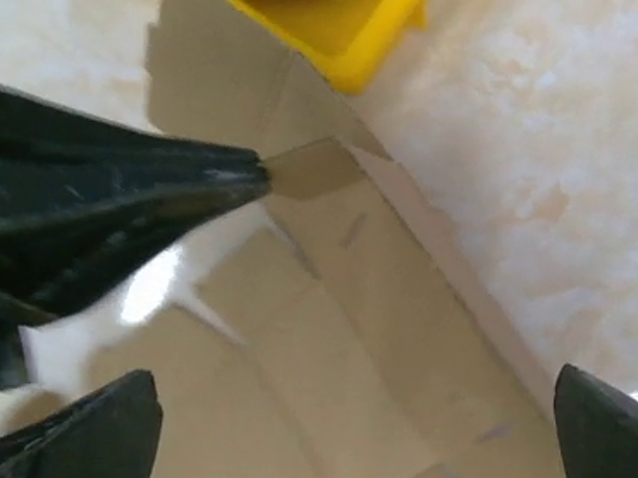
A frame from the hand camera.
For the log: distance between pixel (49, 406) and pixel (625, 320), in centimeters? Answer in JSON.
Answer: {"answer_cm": 31.1}
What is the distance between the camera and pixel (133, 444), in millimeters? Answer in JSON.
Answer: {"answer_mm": 132}
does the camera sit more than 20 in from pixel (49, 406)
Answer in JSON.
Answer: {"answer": false}
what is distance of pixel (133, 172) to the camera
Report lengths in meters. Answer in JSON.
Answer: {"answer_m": 0.192}
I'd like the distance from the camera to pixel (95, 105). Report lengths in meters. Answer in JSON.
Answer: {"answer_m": 0.403}
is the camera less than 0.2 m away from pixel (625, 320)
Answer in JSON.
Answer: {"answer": false}
